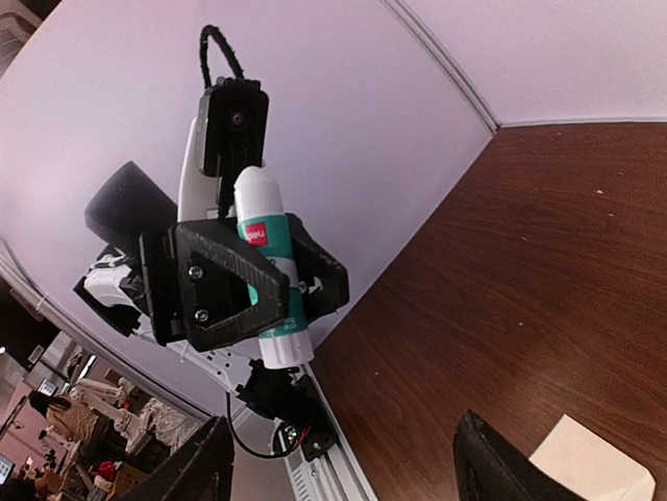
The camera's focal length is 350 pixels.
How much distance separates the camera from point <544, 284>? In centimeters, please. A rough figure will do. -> 41 centimeters.
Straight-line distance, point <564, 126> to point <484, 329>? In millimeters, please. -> 450 millimeters.
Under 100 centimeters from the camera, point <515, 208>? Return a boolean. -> True
